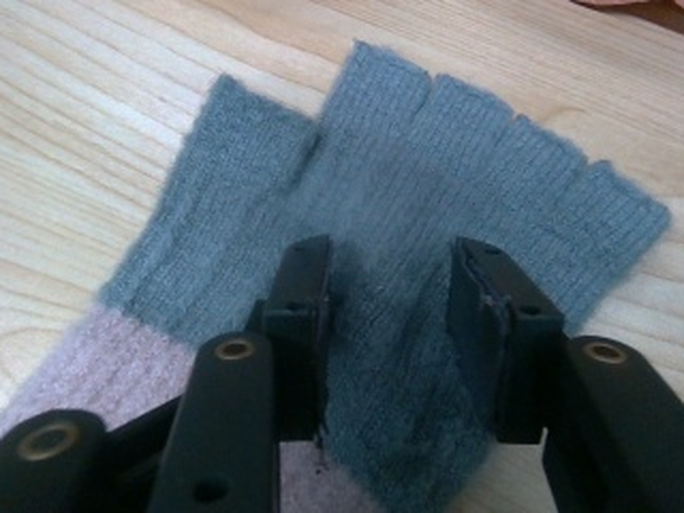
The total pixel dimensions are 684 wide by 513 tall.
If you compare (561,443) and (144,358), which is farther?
(144,358)

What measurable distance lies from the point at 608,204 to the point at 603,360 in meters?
0.077

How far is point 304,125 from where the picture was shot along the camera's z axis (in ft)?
0.438

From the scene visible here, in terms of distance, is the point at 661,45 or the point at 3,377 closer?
the point at 3,377

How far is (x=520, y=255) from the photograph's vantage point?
11.3 cm

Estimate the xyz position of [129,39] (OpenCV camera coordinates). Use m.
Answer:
(-0.067, -0.068, 0.145)

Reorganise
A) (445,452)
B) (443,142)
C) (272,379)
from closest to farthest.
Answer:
1. (272,379)
2. (445,452)
3. (443,142)

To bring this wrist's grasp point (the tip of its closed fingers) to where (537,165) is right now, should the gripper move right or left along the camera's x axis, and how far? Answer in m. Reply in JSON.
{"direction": "right", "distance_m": 0.045}

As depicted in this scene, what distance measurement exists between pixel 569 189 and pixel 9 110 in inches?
6.42

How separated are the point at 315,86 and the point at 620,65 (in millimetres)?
96

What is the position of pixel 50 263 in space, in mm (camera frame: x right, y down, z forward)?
(-77, 2, 122)

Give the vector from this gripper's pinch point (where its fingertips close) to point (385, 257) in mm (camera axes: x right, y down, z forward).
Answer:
(2, -6, 9)

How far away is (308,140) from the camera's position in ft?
0.432

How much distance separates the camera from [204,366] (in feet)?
0.213

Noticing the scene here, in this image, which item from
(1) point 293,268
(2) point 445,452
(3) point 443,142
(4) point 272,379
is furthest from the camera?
(3) point 443,142

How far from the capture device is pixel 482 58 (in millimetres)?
144

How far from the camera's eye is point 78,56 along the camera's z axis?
0.470ft

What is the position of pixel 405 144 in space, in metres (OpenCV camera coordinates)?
(0.018, -0.032, 0.131)

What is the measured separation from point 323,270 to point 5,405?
0.088 meters

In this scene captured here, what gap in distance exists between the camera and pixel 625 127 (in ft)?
0.448

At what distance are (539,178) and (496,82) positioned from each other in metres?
0.035

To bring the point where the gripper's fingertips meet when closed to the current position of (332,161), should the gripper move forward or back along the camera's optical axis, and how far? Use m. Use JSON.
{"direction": "forward", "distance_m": 0.018}

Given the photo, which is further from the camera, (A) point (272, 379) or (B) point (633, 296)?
(B) point (633, 296)

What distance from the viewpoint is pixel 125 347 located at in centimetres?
11.5

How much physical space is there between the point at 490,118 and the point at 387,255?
0.051 m

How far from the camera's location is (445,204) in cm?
12.4

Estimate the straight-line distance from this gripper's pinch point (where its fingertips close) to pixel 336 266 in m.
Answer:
0.015
